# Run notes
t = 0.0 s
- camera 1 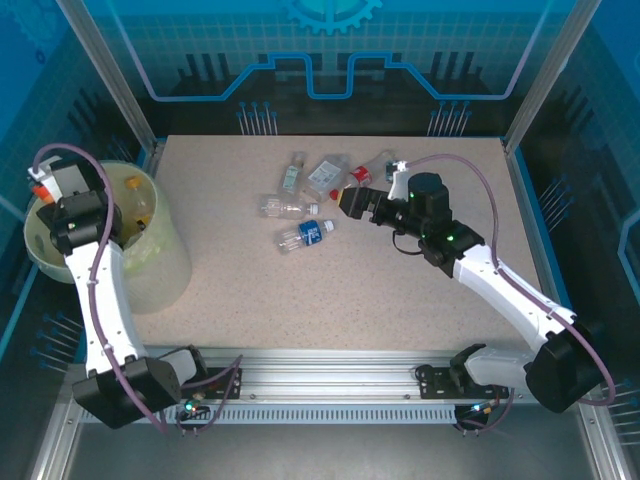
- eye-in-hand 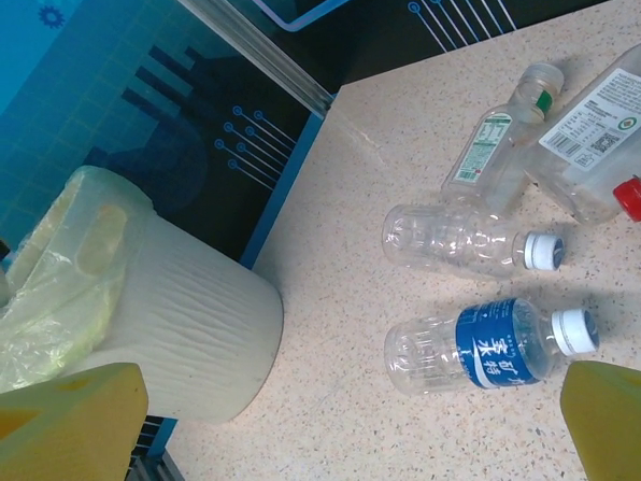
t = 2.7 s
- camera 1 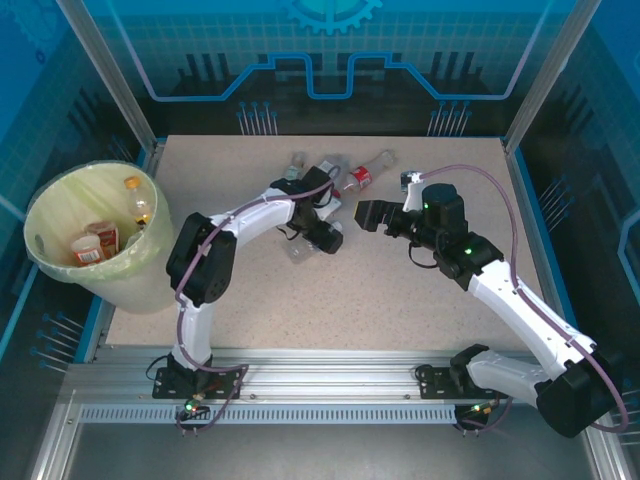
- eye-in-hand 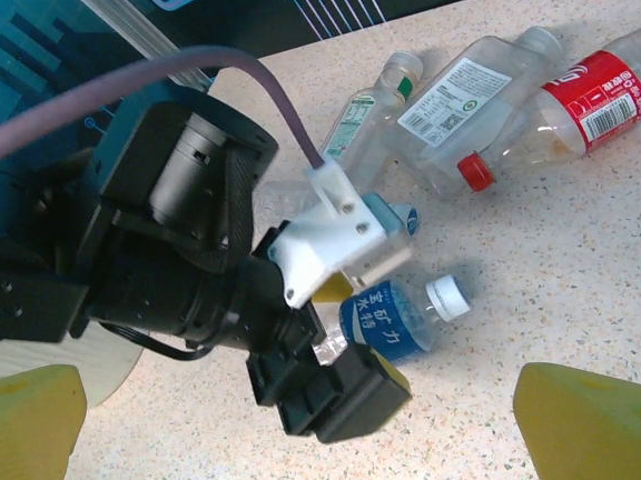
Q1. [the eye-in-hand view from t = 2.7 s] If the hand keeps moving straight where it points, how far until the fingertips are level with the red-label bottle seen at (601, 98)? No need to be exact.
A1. Roughly 239 millimeters.

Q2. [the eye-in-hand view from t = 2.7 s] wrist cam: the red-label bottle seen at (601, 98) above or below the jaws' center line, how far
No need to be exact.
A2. 19 millimeters up.

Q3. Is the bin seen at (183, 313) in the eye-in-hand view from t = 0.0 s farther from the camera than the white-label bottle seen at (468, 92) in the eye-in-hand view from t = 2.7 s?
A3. Yes.

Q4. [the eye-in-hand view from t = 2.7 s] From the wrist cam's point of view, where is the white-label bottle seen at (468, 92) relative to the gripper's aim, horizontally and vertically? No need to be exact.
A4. 152 millimeters right, 8 millimeters up.

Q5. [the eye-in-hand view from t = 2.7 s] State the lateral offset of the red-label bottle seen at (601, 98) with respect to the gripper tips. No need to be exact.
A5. 213 millimeters right.

